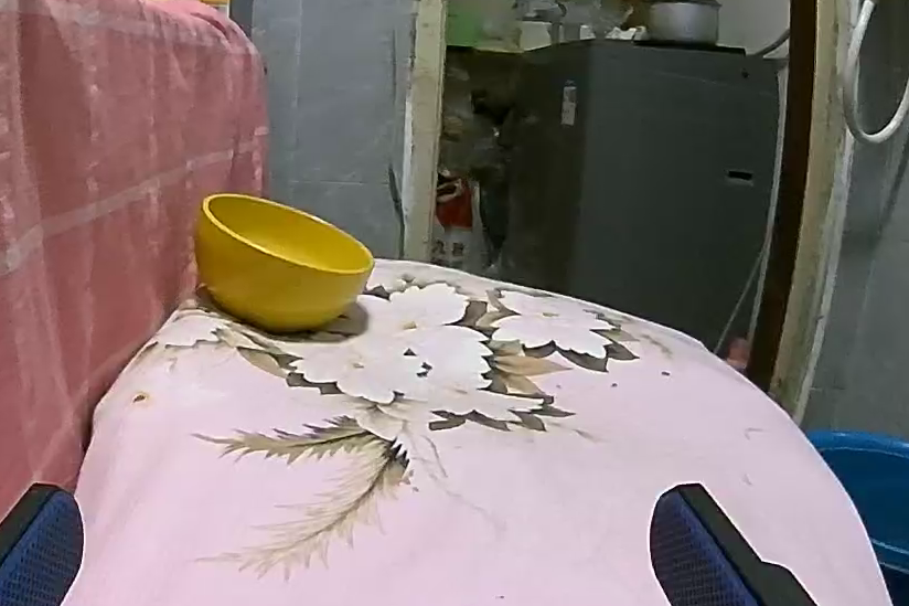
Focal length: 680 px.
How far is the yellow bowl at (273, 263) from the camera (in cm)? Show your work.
Actual size ≈ 12.2 cm
Edge pixels: (195, 233), (353, 299)
Apparent size = √((353 − 195)² + (299 − 233)²) = 171 px
Depth = focal length × actual size ÷ apparent size = 680 × 12.2 ÷ 171 = 48.5 cm
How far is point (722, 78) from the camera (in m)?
1.260
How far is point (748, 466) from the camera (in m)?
0.354
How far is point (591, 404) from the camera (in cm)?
44.5
